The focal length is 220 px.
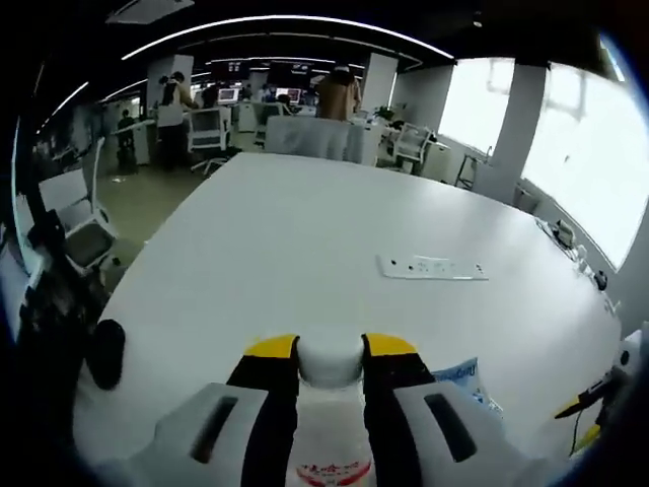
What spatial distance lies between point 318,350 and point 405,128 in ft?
10.769

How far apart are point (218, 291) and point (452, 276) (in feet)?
1.353

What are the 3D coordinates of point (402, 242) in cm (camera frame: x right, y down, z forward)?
(14.9, 0.4, 43.3)

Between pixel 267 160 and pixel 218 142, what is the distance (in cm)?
195.2

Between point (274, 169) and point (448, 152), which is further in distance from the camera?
point (448, 152)

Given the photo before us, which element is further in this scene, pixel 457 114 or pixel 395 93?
pixel 395 93

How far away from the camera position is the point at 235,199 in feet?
1.543

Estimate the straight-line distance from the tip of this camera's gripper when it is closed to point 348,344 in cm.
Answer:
3.5

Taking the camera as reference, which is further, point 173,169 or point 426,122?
point 426,122

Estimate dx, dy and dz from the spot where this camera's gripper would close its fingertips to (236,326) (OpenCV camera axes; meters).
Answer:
(-0.115, 0.056, 0.110)

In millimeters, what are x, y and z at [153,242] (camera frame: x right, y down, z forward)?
(-341, 4, 308)

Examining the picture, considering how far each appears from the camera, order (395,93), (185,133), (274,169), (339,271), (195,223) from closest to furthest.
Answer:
(339,271) → (195,223) → (274,169) → (185,133) → (395,93)

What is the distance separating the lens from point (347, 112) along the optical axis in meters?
2.139

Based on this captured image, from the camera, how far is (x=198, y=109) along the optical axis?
69.08 inches

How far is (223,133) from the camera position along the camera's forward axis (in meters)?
2.039

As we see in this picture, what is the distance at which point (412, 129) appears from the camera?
8.818 ft

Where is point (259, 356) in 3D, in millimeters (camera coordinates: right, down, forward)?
(-31, 50, 80)

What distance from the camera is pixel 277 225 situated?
0.414 meters

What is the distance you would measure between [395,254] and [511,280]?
33.7cm

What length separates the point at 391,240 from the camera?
1.423 ft

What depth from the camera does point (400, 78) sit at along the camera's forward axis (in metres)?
4.650

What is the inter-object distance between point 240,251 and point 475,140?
12.453 ft

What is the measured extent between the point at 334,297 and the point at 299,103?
315.2 centimetres

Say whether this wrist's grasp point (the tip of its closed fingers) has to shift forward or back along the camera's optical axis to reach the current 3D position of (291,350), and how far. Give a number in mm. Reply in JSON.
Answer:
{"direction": "back", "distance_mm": 36}

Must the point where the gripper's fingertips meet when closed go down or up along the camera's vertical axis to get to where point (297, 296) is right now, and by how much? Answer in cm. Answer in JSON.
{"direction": "down", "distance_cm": 2.7}

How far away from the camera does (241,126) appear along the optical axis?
4.289 m

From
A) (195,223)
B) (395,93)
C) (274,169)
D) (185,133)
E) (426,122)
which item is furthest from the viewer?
(395,93)
